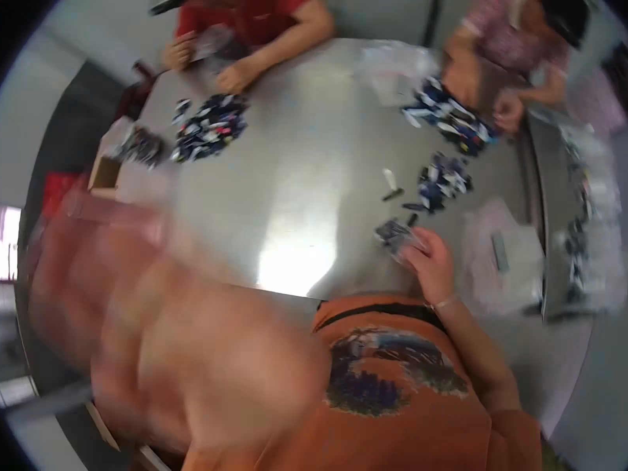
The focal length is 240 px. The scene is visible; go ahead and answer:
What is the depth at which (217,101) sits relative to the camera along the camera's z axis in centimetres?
54.8

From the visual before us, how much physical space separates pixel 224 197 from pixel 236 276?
30.1 centimetres

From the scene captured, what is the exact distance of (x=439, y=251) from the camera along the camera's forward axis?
33.1 centimetres

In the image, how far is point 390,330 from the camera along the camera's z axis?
11.85 inches

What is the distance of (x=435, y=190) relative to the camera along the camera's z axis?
0.433m

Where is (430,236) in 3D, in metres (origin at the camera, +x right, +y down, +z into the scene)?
(0.182, 0.000, 0.347)

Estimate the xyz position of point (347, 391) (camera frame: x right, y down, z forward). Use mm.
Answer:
(30, 155, 201)

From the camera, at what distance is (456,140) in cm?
43.5

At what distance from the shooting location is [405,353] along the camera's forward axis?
0.880 ft

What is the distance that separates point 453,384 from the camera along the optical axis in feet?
0.601

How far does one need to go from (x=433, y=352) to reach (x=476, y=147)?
445 millimetres

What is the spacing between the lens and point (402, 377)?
21.4 cm

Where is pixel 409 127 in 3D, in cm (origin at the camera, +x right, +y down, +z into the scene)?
(21.9, -25.8, 49.4)

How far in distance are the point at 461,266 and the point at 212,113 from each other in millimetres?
688

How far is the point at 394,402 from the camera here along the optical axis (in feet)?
0.604
